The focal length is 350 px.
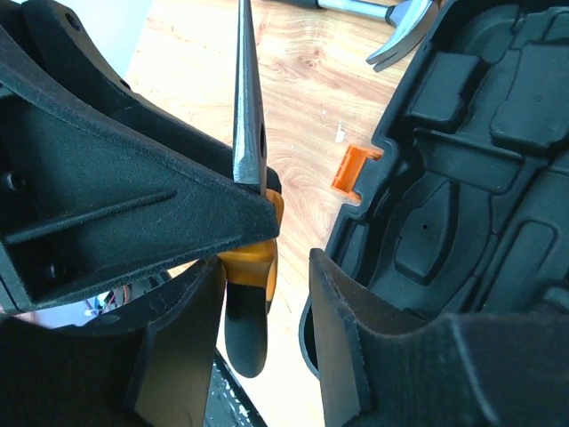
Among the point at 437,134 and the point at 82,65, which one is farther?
the point at 437,134

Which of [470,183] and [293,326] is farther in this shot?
[293,326]

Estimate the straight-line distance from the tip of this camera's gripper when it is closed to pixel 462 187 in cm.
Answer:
12.1

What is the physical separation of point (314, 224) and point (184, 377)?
0.651 ft

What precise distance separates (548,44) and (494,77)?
26 mm

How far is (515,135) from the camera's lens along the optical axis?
6.49 inches

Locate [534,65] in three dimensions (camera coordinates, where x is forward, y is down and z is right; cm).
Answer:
(16.4, -7.0, 12.1)

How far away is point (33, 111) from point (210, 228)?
0.197 ft

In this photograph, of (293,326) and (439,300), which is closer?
(439,300)

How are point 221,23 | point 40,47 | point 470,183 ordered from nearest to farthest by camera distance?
point 40,47, point 470,183, point 221,23

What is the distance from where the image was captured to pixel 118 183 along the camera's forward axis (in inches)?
4.15

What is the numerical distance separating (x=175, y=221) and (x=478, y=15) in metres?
0.206

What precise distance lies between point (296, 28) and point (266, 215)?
0.884ft

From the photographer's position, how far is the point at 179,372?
3.09 inches

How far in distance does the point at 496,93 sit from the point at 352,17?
0.476 feet

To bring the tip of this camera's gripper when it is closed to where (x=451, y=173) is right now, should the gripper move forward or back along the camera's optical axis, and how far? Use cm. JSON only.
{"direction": "forward", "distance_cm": 5.0}

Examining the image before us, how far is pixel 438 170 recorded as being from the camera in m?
0.204

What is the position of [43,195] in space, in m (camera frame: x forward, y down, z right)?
(0.105, -0.005, -0.073)

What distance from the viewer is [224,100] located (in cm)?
38.0

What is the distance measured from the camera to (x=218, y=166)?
0.480 feet

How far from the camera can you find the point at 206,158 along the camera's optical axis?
0.476 feet

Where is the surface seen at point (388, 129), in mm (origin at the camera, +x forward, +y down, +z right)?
(204, -48, 63)

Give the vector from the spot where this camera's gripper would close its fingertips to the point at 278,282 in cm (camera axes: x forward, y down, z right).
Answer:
(13.9, 4.0, 0.4)

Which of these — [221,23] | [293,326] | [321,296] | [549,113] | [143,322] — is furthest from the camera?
[221,23]

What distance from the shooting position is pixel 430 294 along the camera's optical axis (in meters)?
0.195

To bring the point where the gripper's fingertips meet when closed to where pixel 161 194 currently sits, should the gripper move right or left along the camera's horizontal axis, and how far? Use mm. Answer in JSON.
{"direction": "left", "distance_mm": 31}

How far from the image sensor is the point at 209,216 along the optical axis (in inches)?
4.36
